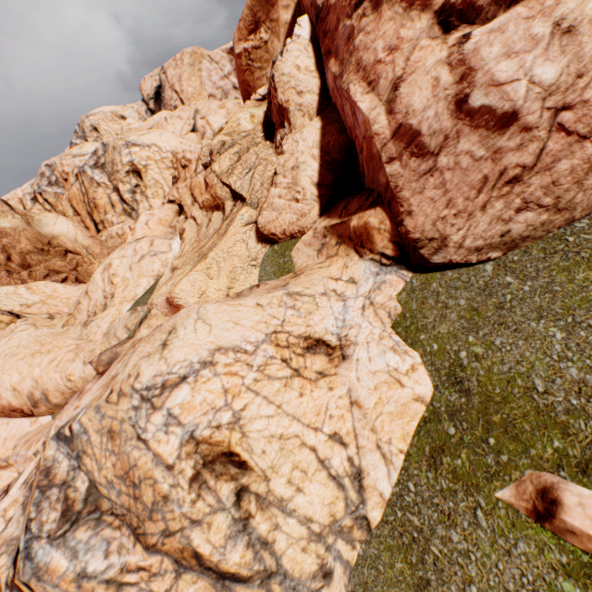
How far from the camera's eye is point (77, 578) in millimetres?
3031

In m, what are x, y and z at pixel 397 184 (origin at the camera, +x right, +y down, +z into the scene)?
(1.44, -1.58, 4.20)

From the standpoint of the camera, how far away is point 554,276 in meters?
3.31

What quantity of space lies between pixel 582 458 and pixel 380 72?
5.11m

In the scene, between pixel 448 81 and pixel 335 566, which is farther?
pixel 448 81

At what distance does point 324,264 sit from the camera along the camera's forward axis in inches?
209

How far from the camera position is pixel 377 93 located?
4305 mm

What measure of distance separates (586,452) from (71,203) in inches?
2260

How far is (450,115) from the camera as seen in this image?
3635 millimetres

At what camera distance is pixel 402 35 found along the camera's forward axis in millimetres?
4043

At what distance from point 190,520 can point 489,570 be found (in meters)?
2.93

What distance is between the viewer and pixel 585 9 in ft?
9.73

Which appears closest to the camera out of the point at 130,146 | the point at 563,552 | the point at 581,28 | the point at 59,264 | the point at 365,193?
the point at 563,552

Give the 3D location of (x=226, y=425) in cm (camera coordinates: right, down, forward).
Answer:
(-79, 146, 336)

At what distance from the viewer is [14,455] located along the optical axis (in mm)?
8461

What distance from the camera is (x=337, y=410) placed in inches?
150

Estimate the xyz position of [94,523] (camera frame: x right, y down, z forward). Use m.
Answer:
(-2.34, 2.64, 3.44)

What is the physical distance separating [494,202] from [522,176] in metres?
0.37

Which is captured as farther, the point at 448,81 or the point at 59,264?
the point at 59,264

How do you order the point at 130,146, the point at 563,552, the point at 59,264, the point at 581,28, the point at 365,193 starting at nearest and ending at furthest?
the point at 563,552 < the point at 581,28 < the point at 365,193 < the point at 59,264 < the point at 130,146

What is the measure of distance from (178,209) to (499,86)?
32848 millimetres

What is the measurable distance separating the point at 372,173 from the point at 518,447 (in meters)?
4.06

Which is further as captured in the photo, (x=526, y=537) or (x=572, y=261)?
(x=572, y=261)
